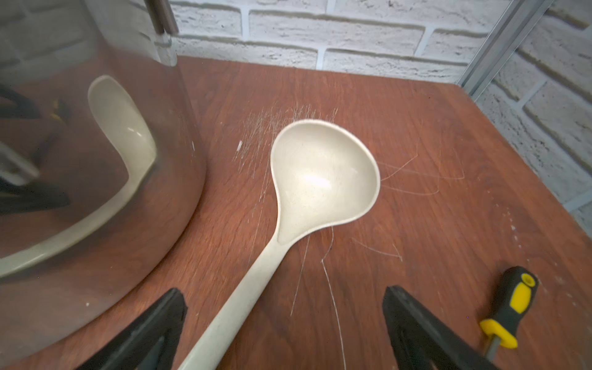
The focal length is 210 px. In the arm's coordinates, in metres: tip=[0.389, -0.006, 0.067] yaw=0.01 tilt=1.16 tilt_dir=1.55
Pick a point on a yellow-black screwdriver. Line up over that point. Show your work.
Yellow-black screwdriver: at (516, 290)
Spot straight below the gripper: (283, 322)
Error right in the picture ≈ 0.168 m
Error up in the picture ≈ 0.019 m
Picture right, in the arm's axes = (cos(yaw), sin(yaw)) = (cos(0.01), sin(0.01)) = (1.000, 0.010)
Picture up, in the arm's axes = (-sin(yaw), cos(yaw)) = (-0.010, 1.000)
Move = error right × picture right + error up × picture up = 0.168 × (1.000, 0.010) + 0.019 × (-0.010, 1.000) = (0.168, 0.021) m
Target = tip + move = (0.389, -0.006) + (0.168, 0.021) = (0.557, 0.015) m
Distance to move = √(0.168² + 0.021²) = 0.169 m
Already lined up (within 0.02 m)? 0.169 ≥ 0.02, so no
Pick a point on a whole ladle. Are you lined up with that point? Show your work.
Whole ladle: at (325, 175)
Spot straight below the gripper: (283, 322)
Error right in the picture ≈ 0.037 m
Error up in the picture ≈ 0.111 m
Picture right, in the arm's axes = (cos(yaw), sin(yaw)) = (cos(0.01), sin(0.01)) = (1.000, 0.010)
Picture up, in the arm's axes = (-sin(yaw), cos(yaw)) = (-0.010, 1.000)
Move = error right × picture right + error up × picture up = 0.037 × (1.000, 0.010) + 0.111 × (-0.010, 1.000) = (0.036, 0.111) m
Target = tip + move = (0.389, -0.006) + (0.036, 0.111) = (0.425, 0.105) m
Distance to move = √(0.036² + 0.111²) = 0.117 m
Lined up (within 0.02 m)? 0.117 ≥ 0.02, so no
